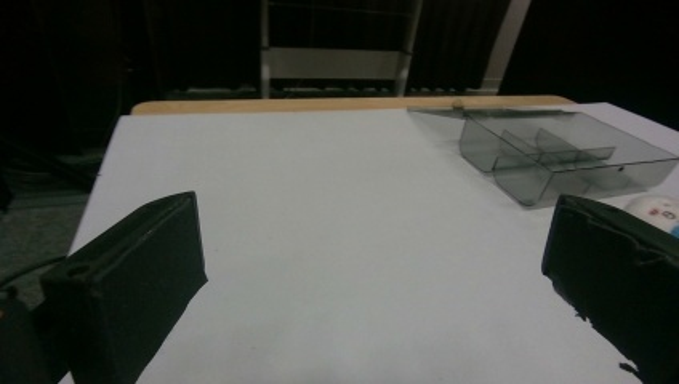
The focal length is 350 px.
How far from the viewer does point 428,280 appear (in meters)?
0.239

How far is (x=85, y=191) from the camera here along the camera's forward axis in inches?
47.59

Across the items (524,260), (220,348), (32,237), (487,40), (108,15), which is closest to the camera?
(220,348)

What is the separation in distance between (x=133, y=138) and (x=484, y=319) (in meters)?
0.362

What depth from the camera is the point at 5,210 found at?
1.095 m

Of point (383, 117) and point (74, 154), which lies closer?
point (383, 117)

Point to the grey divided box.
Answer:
[561,151]

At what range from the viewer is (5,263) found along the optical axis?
3.084ft

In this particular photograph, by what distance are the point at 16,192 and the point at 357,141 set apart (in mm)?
1354

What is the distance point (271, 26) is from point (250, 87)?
30.4 cm

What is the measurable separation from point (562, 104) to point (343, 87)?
4.488 feet

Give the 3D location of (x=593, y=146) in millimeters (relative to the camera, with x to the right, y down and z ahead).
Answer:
(318, -58, 433)

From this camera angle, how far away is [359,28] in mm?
1685

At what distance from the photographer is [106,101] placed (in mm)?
1227

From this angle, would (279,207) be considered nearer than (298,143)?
Yes

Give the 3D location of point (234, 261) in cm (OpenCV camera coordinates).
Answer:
(-7.1, 4.7, 23.6)

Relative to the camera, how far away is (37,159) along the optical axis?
108.4 cm

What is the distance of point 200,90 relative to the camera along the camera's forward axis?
1.657 m
